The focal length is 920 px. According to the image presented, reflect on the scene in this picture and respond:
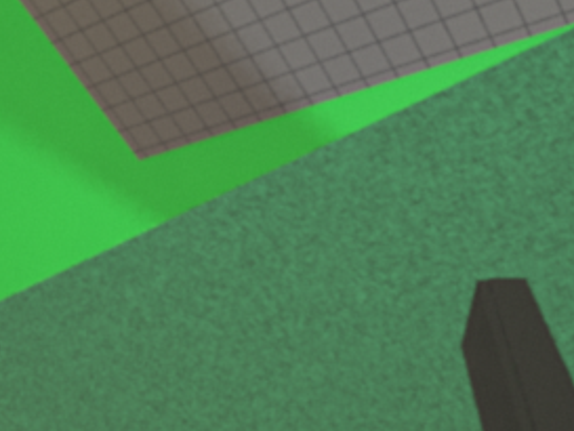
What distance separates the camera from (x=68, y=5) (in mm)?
443

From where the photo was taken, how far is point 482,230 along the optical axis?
162.2 cm

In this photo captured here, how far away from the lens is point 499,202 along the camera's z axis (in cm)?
157.1

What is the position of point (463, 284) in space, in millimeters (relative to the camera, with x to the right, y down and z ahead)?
(321, 126, 1725)

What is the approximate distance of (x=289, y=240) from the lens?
1.768 metres

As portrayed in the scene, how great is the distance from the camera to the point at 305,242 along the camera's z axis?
69.27 inches

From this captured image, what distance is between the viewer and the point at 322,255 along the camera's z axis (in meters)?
1.771

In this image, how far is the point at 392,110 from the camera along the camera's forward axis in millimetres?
439

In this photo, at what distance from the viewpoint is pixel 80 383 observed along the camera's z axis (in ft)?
7.669

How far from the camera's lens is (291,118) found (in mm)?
458
